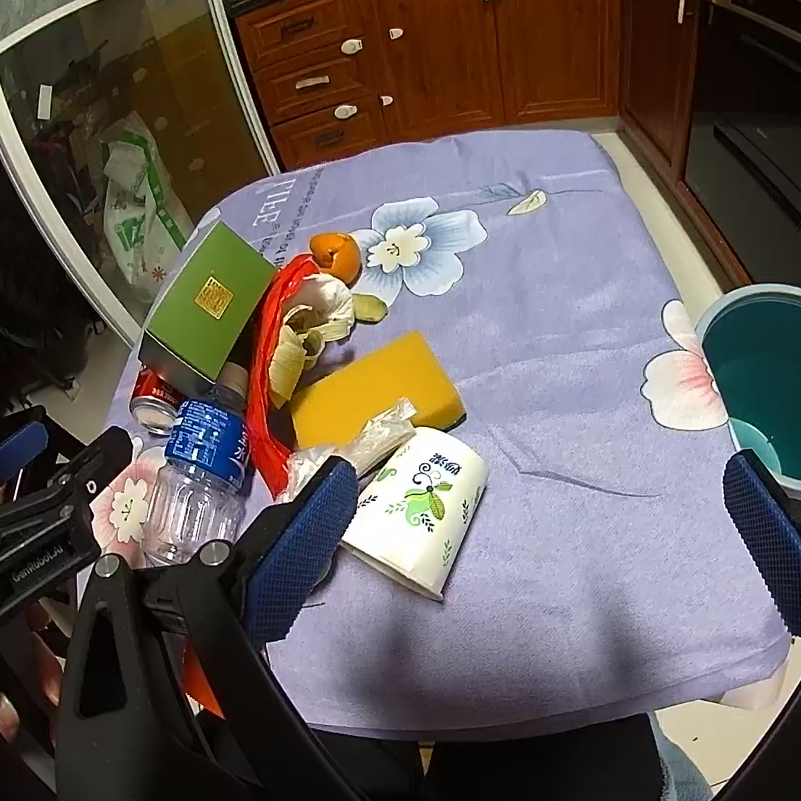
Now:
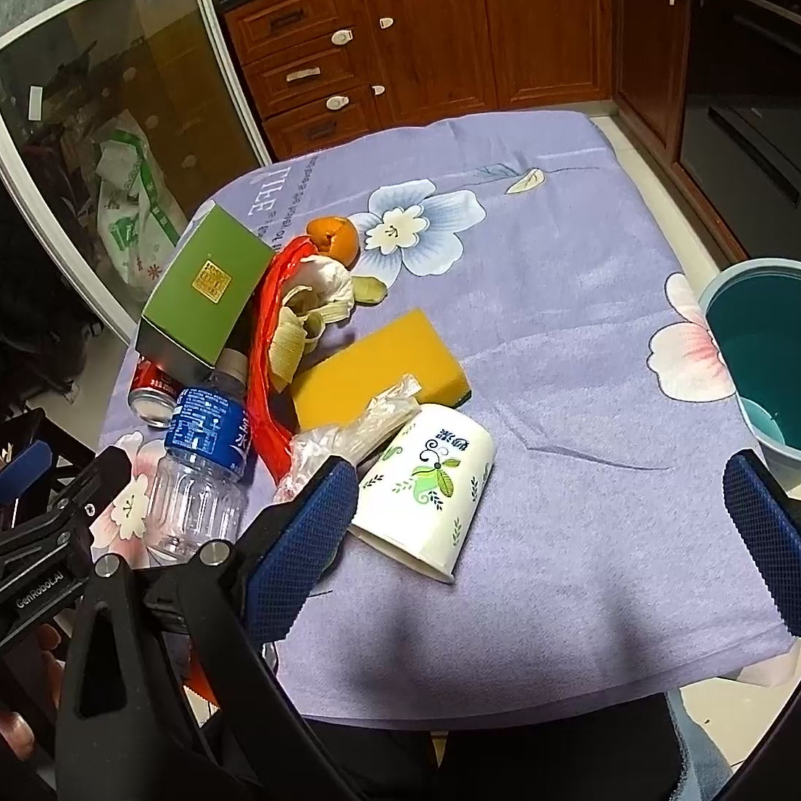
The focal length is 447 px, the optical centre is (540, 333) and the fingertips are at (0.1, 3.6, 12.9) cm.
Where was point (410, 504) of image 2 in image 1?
[402, 525]
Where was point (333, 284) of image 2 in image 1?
[334, 302]
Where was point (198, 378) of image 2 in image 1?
[199, 390]
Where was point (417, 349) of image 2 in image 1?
[413, 371]
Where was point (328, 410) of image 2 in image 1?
[325, 429]
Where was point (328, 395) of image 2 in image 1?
[325, 414]
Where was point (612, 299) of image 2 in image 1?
[609, 325]
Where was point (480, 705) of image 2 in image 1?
[467, 719]
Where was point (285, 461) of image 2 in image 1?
[282, 477]
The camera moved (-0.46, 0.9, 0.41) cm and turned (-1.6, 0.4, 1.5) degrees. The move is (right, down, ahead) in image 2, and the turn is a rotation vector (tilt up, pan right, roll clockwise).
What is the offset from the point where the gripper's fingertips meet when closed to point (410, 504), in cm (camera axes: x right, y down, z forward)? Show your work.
Same point in image 1: (402, 525)
Lens distortion: too large to triangulate
Depth by eye ≈ 18.9 cm
Right of the camera ≈ -6.0 cm
Down from the camera ≈ 7.9 cm
Offset = (right, down, depth) − fingertips = (-6.0, 7.9, 18.9) − (0.1, 3.6, 12.9) = (-6.1, 4.3, 6.0) cm
Between the fingers? no
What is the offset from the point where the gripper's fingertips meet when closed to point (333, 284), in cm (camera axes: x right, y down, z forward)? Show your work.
Same point in image 1: (334, 302)
Lens distortion: too large to triangulate
Depth by eye ≈ 31.6 cm
Right of the camera ≈ -15.9 cm
Down from the camera ≈ -3.8 cm
Offset = (right, down, depth) − fingertips = (-15.9, -3.8, 31.6) − (0.1, 3.6, 12.9) = (-16.0, -7.4, 18.7) cm
Between the fingers? no
